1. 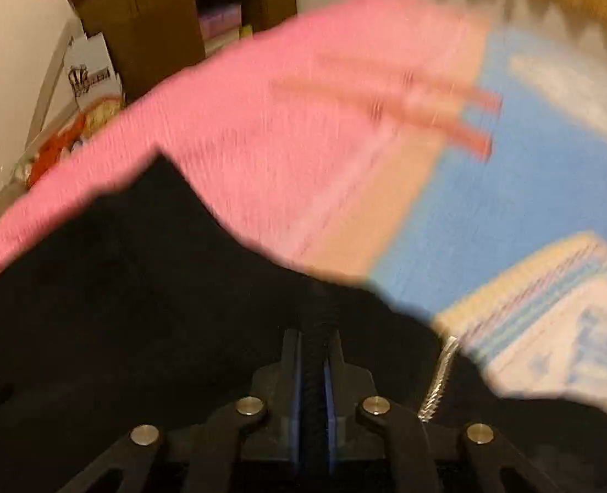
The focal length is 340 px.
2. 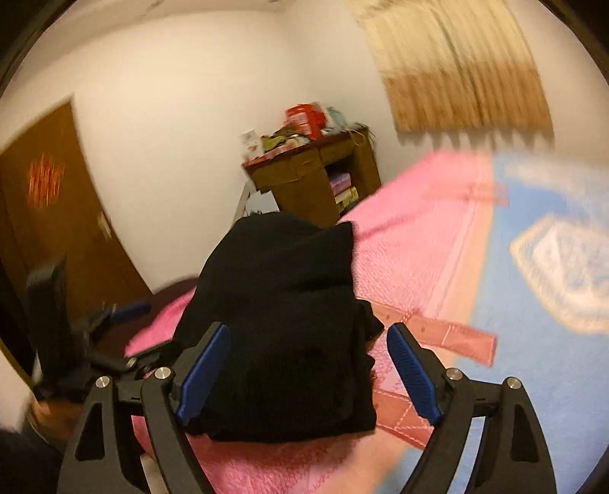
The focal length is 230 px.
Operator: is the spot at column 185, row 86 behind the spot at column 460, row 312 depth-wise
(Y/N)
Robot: Y
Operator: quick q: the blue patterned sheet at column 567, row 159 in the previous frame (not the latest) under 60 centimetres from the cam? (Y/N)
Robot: Y
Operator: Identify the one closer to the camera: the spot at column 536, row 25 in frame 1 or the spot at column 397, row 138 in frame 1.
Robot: It looks like the spot at column 397, row 138 in frame 1 is nearer.
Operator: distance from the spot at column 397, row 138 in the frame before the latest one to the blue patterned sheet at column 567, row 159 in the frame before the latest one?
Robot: Roughly 20.3 centimetres.
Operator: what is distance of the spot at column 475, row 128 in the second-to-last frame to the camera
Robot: Depth: 31.4 centimetres.
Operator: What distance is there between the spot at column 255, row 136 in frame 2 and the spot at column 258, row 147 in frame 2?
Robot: I'd say 10.5 centimetres.
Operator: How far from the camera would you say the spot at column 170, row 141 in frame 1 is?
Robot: Roughly 32.1 centimetres.
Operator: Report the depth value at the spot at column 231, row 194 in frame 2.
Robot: That's 187.8 centimetres.
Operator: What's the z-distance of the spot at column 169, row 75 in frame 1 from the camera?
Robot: Around 119.8 centimetres.
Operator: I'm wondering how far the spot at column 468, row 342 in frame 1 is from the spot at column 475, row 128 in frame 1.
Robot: Straight line: 24.1 centimetres.
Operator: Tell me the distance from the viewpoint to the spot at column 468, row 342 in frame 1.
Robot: Approximately 18.2 centimetres.
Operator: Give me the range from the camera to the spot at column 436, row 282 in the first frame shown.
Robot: It's 20.9 centimetres away.
